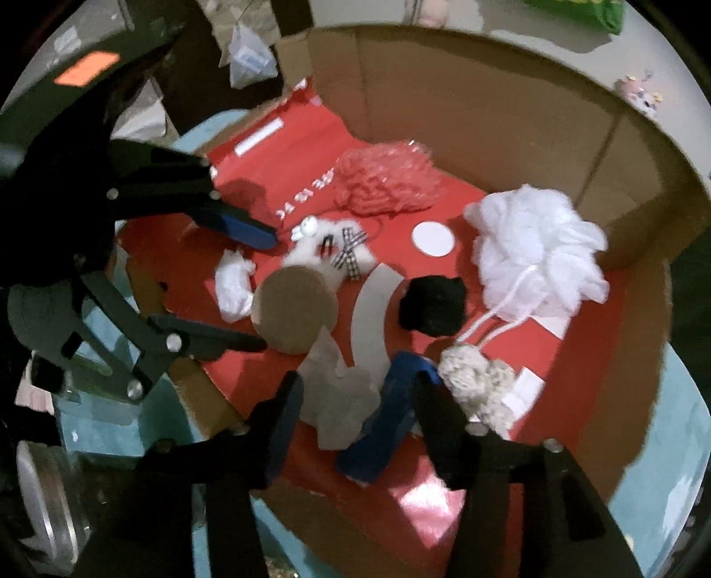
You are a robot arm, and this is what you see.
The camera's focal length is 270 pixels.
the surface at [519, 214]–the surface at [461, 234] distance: 64mm
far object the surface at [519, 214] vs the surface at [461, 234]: the surface at [461, 234]
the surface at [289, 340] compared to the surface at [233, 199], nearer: the surface at [289, 340]
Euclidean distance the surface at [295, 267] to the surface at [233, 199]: 118mm
